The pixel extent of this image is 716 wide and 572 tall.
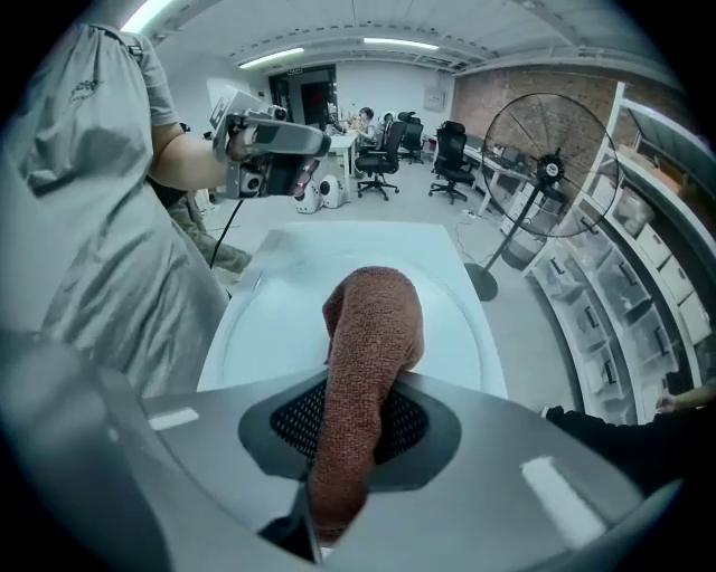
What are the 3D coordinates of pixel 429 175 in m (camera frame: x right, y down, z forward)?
(1.510, -2.281, 3.063)

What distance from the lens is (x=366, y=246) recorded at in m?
0.234

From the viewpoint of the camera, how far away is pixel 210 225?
2.034 m

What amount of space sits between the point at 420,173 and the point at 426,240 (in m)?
3.882

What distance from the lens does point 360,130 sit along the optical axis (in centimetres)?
244.4

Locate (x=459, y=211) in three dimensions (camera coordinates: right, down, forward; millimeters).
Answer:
(1500, -1056, 2159)

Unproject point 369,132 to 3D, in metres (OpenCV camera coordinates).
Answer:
(0.219, -2.857, 2.541)

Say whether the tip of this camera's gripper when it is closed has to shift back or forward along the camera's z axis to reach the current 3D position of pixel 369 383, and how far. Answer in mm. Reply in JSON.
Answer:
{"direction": "back", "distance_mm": 41}

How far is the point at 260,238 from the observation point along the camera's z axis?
5.844 feet

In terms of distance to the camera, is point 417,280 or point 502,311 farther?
point 502,311

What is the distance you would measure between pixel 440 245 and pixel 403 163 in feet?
14.718

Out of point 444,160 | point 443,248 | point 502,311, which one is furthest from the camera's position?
point 444,160

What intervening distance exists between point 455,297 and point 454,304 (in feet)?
0.033

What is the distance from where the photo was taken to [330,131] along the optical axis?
233.9cm

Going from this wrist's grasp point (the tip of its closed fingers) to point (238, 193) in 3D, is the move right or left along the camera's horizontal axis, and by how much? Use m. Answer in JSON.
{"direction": "left", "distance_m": 0.155}

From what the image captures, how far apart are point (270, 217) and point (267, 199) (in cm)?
64.8

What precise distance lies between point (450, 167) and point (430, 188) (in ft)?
1.762

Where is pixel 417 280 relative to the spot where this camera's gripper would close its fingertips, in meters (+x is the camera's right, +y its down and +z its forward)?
(0.079, -0.055, 0.089)

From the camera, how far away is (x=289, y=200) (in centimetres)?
232.6

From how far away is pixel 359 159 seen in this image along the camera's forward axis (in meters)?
2.060

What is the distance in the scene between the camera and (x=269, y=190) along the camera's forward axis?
0.217m

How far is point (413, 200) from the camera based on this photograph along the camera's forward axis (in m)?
2.306

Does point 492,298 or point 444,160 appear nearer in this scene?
point 492,298

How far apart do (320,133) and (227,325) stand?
0.751 ft

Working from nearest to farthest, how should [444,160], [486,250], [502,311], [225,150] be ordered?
[225,150] → [502,311] → [486,250] → [444,160]

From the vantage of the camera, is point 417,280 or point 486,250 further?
point 486,250

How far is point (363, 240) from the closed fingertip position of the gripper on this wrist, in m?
0.178
